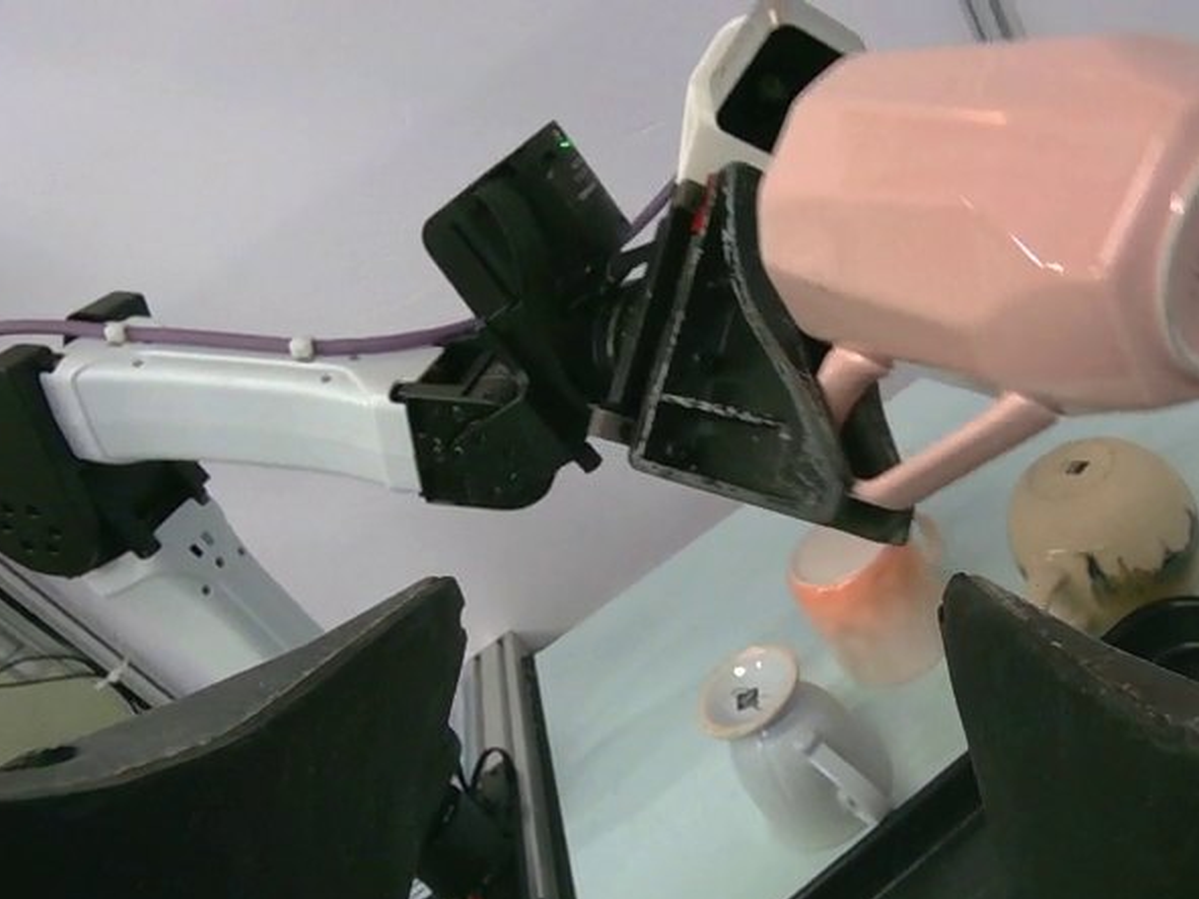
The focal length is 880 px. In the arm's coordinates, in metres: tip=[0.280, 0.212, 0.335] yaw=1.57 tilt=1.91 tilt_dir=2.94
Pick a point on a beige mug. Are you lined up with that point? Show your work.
Beige mug: at (1100, 502)
Going straight down, the gripper lands: below the picture
Offset right in the picture ≈ 0.114 m
Offset up in the picture ≈ 0.282 m
Picture right, in the arm's axes = (cos(yaw), sin(yaw)) = (cos(1.57), sin(1.57)) = (0.001, 1.000)
Picture up, in the arm's axes = (-sin(yaw), cos(yaw)) = (-1.000, 0.001)
Move = offset right × picture right + offset up × picture up = 0.114 × (0.001, 1.000) + 0.282 × (-1.000, 0.001) = (-0.282, 0.114) m
New position = tip + move = (0.280, 0.212) + (-0.282, 0.114) = (-0.002, 0.326) m
Length of the move = √((-0.282)² + 0.114²) = 0.304 m
Lined up (within 0.02 m)? 0.304 ≥ 0.02, so no
